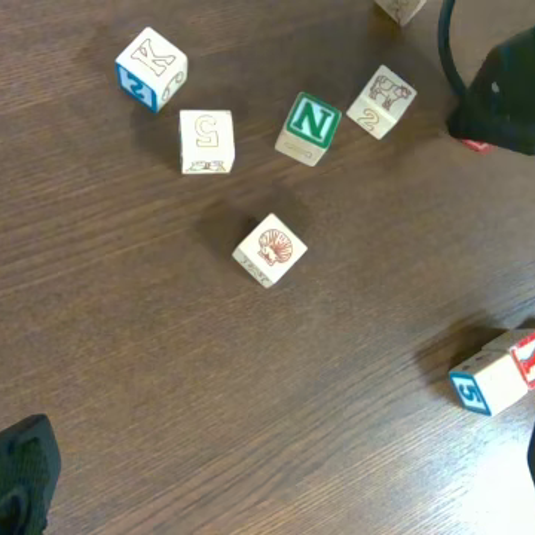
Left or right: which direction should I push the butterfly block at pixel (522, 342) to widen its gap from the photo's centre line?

right

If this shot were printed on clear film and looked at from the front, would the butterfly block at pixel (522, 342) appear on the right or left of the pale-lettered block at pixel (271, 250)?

right

